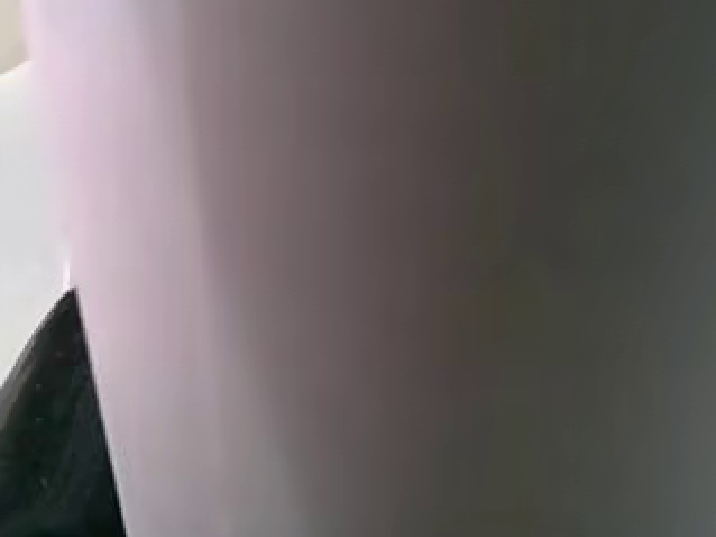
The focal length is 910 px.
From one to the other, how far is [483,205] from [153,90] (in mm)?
19

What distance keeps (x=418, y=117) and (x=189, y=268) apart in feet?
0.06

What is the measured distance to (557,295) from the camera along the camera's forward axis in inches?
2.12

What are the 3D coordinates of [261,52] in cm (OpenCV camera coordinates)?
(-0.5, -1.1, 4.6)

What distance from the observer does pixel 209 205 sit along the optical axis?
0.05 meters

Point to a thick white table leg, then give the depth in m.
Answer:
(470,165), 0.049 m

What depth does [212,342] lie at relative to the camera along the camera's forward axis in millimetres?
56

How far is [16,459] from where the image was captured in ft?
0.20

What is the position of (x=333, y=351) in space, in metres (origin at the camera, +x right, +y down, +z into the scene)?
(-0.002, 0.005, 0.055)

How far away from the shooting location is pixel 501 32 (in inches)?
1.77

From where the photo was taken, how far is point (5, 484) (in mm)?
61

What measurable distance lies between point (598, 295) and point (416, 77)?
18 millimetres

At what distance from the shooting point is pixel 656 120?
48 mm

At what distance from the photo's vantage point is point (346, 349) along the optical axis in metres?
0.06
